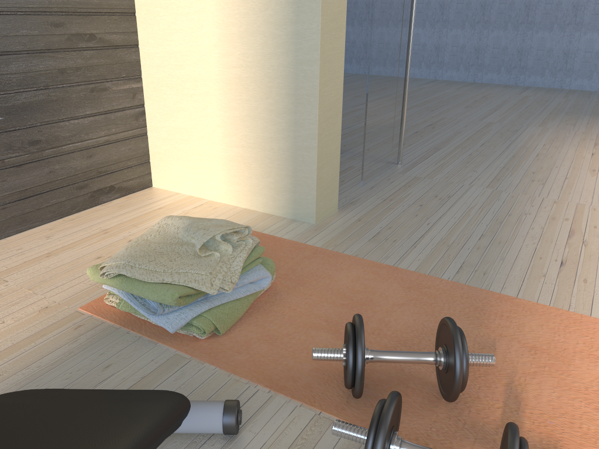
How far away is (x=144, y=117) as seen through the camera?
2.33 m

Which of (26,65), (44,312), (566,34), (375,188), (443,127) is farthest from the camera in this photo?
(566,34)

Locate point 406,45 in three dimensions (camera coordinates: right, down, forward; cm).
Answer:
(53, -89, 258)

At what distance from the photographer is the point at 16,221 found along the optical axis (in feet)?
6.24

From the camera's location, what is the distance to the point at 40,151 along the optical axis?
1925 millimetres

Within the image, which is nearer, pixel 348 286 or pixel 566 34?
pixel 348 286

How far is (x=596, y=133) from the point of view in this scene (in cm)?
373

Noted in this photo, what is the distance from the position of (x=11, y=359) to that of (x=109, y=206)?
105 cm

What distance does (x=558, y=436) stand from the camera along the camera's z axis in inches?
40.3

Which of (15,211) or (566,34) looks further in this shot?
(566,34)

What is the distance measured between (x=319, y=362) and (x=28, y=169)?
134 centimetres

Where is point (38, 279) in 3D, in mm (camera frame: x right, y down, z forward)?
(-803, 168, 1598)

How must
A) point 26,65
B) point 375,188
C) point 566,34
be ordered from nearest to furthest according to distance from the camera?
1. point 26,65
2. point 375,188
3. point 566,34

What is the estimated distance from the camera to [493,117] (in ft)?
14.0

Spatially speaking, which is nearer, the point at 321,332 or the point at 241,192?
the point at 321,332

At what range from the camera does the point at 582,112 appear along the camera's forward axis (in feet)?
14.9

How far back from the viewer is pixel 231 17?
6.36 feet

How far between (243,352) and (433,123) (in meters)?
3.19

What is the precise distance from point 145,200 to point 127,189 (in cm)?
12

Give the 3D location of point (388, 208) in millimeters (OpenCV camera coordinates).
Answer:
(383, -69, 2226)

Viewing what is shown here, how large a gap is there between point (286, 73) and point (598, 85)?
17.6 ft

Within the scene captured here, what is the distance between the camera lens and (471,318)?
4.66 feet

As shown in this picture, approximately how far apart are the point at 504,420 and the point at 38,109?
180 centimetres
